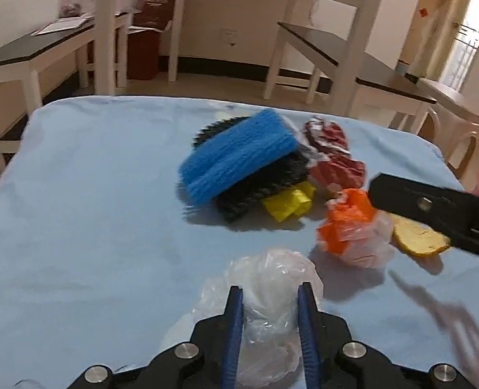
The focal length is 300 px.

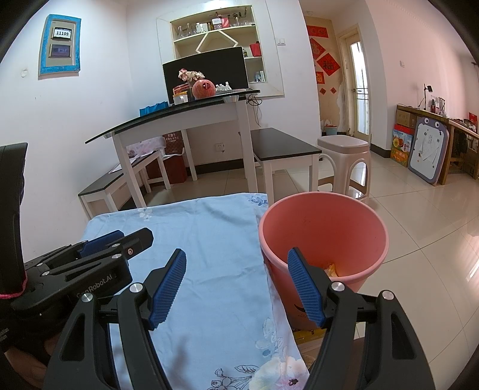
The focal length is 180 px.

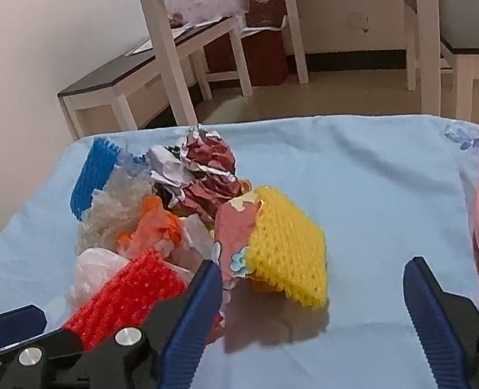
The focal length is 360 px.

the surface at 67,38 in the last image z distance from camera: 114.9 cm
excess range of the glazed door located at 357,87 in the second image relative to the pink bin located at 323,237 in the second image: 177.5 cm
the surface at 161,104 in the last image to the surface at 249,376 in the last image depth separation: 151.9 cm
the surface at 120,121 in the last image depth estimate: 110.0 cm
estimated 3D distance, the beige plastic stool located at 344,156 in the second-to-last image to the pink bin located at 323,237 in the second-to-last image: 65.5 cm
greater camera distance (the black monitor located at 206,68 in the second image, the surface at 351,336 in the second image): the black monitor located at 206,68 in the second image
